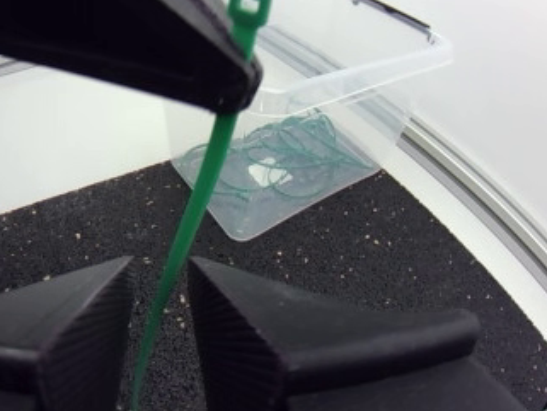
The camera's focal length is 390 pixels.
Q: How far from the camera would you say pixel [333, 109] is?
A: Approx. 31.3 centimeters
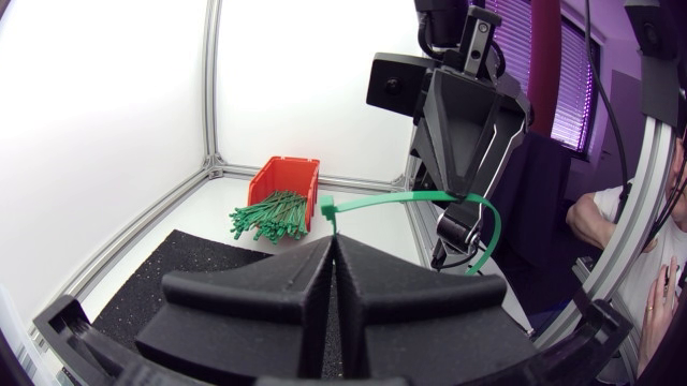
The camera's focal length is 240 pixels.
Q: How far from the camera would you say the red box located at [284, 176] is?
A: Approx. 71.1 centimeters
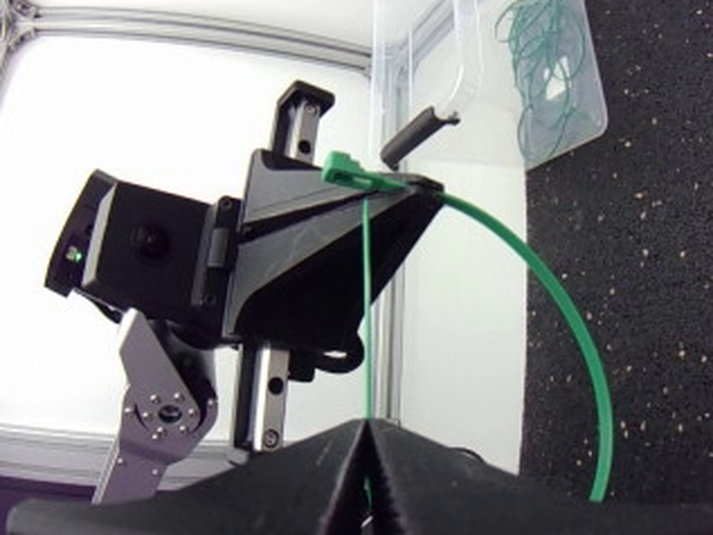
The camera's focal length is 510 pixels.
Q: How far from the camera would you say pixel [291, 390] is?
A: Approx. 84.0 centimeters
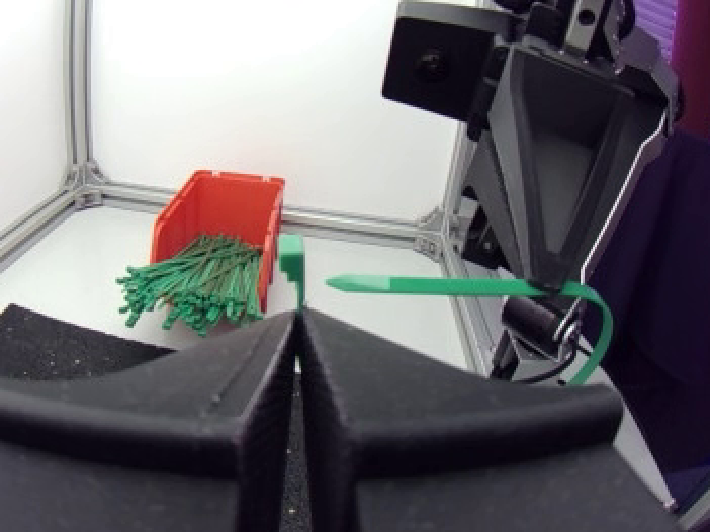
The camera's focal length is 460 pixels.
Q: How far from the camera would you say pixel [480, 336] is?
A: Approx. 56.3 centimeters
